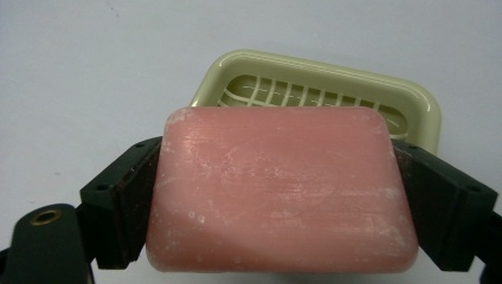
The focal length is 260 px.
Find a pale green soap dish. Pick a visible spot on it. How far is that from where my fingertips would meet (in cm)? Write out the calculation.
Where the fingertips would meet: at (270, 156), depth ≈ 11.2 cm
Pale green soap dish: at (330, 83), depth ≈ 14.1 cm
Forward = object depth - fingertip depth = 14.1 - 11.2 = 2.9 cm
Right of the fingertips ≈ 3.5 cm
Down from the fingertips ≈ -3.9 cm
Distance = √(forward² + right² + down²) = √(2.9² + 3.5² + (-3.9)²) = 6.0 cm
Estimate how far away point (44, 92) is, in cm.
21.1
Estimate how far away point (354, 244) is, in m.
0.07
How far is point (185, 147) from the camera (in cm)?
8.1
